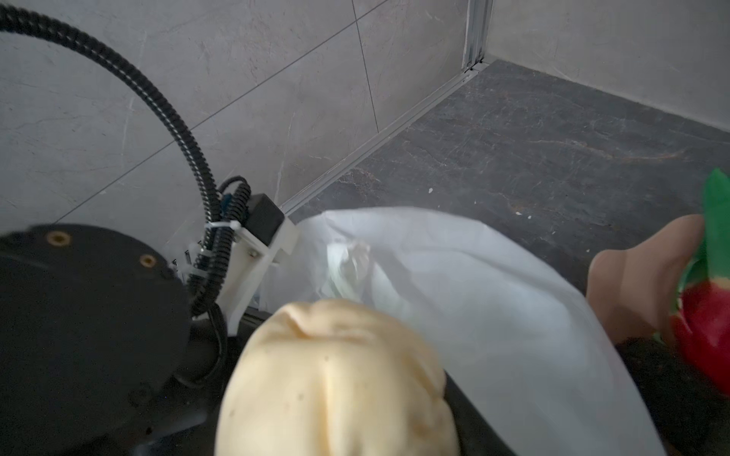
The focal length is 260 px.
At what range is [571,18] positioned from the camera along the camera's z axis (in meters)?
0.435

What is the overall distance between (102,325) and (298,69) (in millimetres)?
448

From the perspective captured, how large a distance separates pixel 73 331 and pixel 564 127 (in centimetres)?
58.6

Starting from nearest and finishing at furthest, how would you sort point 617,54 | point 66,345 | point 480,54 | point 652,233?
point 66,345 < point 652,233 < point 617,54 < point 480,54

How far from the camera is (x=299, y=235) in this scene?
0.197 meters

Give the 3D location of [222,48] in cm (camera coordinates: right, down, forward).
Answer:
(-18.8, -24.0, 36.6)

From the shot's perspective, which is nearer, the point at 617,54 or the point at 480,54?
the point at 617,54

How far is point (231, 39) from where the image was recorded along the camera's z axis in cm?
36.4

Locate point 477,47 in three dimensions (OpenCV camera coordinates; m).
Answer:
(0.282, -0.382, 0.579)

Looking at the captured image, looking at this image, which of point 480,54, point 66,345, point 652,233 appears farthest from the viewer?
point 480,54

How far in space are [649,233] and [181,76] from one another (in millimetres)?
644

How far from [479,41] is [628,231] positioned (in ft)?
1.541

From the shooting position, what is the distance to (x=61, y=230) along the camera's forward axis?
7.6 cm

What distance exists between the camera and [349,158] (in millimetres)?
585

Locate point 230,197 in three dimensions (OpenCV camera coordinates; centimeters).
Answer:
(-7.9, -1.9, 16.6)

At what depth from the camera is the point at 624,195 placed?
1.126 feet

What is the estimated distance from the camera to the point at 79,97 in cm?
32.5

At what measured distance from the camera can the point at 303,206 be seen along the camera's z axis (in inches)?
19.49

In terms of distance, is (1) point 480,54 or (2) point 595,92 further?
(1) point 480,54

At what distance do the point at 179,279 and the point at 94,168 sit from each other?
43.2cm

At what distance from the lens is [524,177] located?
0.398 m

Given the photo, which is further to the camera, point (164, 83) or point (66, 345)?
point (164, 83)

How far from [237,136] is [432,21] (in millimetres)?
433
